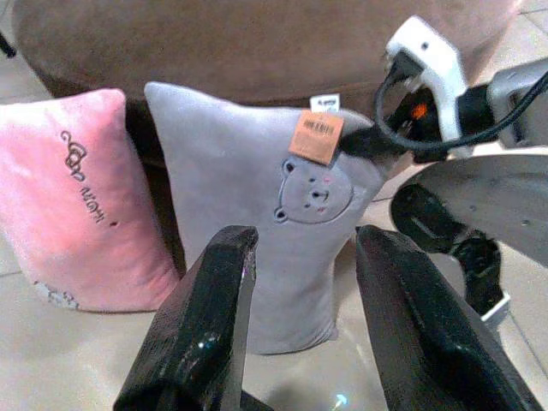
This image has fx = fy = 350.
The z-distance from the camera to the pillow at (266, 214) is 37 centimetres.
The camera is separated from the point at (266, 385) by 55 centimetres.
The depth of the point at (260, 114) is 34 centimetres.
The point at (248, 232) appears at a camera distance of 9 centimetres.
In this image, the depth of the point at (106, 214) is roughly 44 centimetres.
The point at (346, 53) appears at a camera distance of 36 centimetres.
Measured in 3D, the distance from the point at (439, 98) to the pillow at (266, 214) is 19 centimetres.
